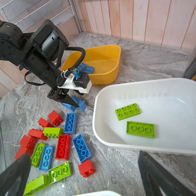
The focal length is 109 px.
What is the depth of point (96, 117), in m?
0.296
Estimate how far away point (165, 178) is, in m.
0.065
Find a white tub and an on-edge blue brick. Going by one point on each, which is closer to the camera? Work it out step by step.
White tub: pixel (188, 81), depth ≈ 25.5 cm
On-edge blue brick: pixel (81, 103), depth ≈ 37.5 cm
Compare the depths: 25.5 < 37.5
Answer: white tub
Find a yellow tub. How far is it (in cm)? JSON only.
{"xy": [110, 76], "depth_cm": 37.9}
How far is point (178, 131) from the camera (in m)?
0.259
